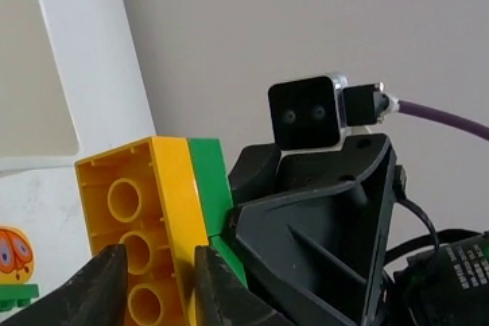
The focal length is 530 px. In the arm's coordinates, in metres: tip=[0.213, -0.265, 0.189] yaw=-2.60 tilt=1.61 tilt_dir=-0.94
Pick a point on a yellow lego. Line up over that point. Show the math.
Yellow lego: at (138, 187)
Spot straight below the gripper: (166, 256)
Offset right in the image ~ -0.012 m
Offset up in the image ~ 0.018 m
Image right, in the arm's axes = (cos(yaw), sin(yaw)) = (cos(-2.60), sin(-2.60)) = (-0.857, -0.516)
Image up, in the arm's axes = (-sin(yaw), cos(yaw)) = (0.516, -0.857)
Move = offset right * image right + offset up * image up = -0.012 * (-0.857, -0.516) + 0.018 * (0.516, -0.857) = (0.020, -0.009) m
Goal = tip + move = (0.213, -0.265) + (0.020, -0.009) = (0.233, -0.274) m
Distance to move = sqrt(0.020**2 + (-0.009)**2) = 0.022 m
Lined up before the move (within 0.02 m)? 0.022 >= 0.02, so no
